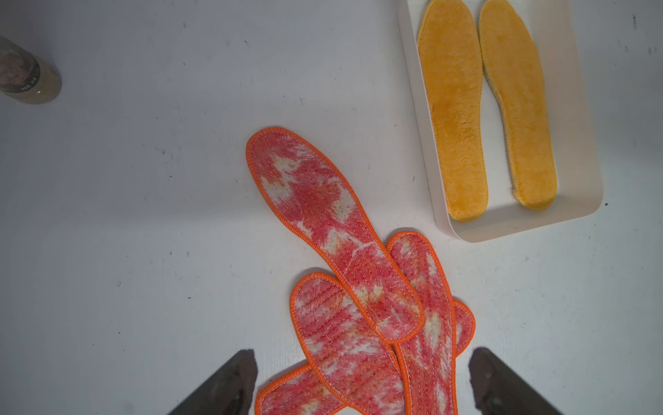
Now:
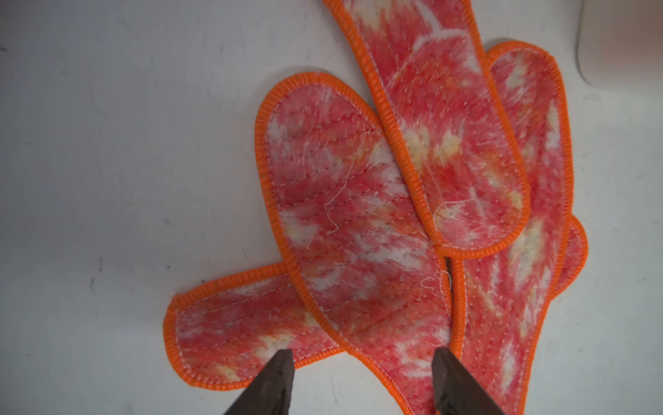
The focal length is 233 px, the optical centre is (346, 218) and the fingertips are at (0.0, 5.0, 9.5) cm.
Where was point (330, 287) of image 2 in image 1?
[333, 371]
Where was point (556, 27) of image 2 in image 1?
[421, 215]
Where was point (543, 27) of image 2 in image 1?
[414, 217]
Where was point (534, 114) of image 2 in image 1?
[419, 261]
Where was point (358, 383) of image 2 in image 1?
out of view
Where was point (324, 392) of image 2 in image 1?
out of view
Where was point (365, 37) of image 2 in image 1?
[331, 257]
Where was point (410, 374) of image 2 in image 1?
[386, 413]
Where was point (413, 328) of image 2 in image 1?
[381, 385]
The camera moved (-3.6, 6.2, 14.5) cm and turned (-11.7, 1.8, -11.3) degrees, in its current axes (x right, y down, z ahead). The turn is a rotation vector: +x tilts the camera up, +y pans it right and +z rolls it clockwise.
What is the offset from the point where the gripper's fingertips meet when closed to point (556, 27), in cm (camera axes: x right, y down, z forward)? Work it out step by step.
In image 1: (421, 215)
Lens distortion: small
Corrected for the turn = (421, 215) rotated by (11.7, -1.8, 11.3) degrees = (418, 182)
Parallax in y = 182 - 27 = 155 px
Pixels from centre = 182 - 218 = -36 px
Depth = (focal length * move down - pixels from centre * move ahead) / parallax = (233 * 6.2 - (-36) * 14.5) / 155 = (1444.6 - (-522)) / 155 = 1966.6 / 155 = 12.7 cm
Right of the camera: about 11.4 cm
Down from the camera: about -9.9 cm
From the fingertips = (right, down, depth) - fingertips = (11.4, -9.9, 12.7) - (0.0, 5.0, 9.5) = (11.4, -14.9, 3.2) cm
Between the fingers? no
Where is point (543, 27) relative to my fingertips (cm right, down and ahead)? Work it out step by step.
In image 1: (414, 217)
Lens distortion: small
Corrected for the turn = (414, 217) rotated by (11.7, -1.8, 11.3) degrees = (411, 182)
Parallax in y = 182 - 27 = 155 px
Pixels from centre = 182 - 218 = -36 px
Depth = (focal length * move down - pixels from centre * move ahead) / parallax = (233 * 6.2 - (-36) * 14.5) / 155 = (1444.6 - (-522)) / 155 = 1966.6 / 155 = 12.7 cm
Right of the camera: about 10.7 cm
Down from the camera: about -9.9 cm
From the fingertips = (right, down, depth) - fingertips = (10.7, -9.9, 12.7) - (0.0, 5.0, 9.5) = (10.7, -14.9, 3.2) cm
Between the fingers? no
